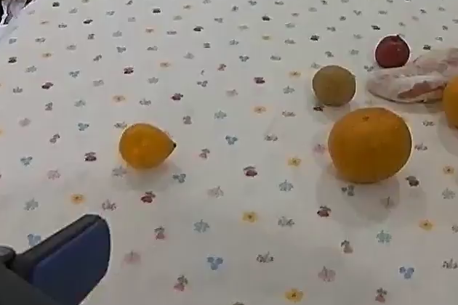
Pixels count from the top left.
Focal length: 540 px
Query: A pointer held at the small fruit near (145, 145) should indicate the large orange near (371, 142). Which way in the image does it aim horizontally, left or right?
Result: right
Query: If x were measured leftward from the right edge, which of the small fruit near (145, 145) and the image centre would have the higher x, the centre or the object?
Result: the object
